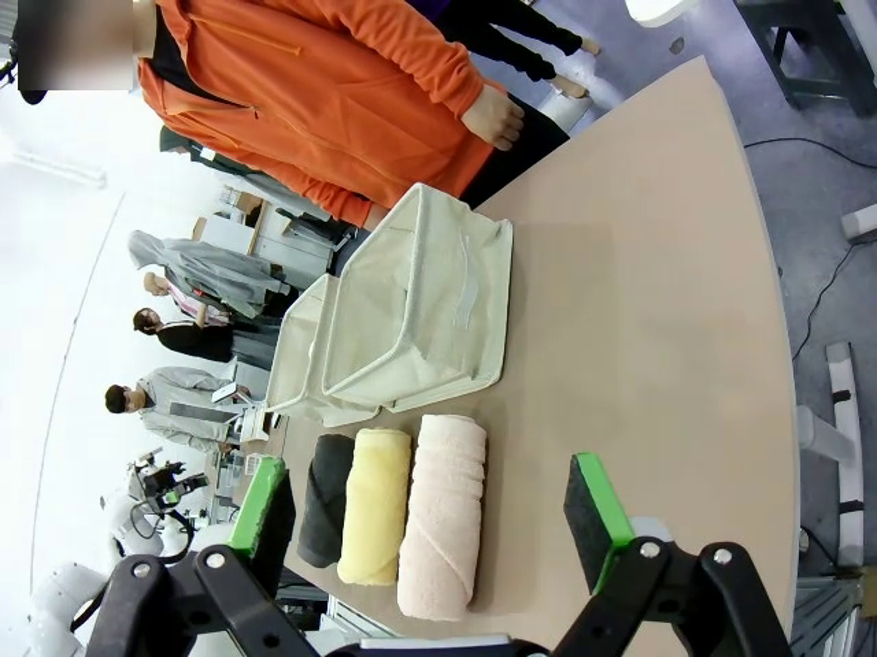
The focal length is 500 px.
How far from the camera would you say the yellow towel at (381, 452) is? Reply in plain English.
The yellow towel at (381, 452) sits about 63.9cm away.
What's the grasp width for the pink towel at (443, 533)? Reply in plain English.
Maybe 7.4cm.
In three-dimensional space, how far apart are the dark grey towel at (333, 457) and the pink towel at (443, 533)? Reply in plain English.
Around 36.4cm, point to point.
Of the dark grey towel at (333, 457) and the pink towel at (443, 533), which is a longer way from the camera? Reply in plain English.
The dark grey towel is deeper.
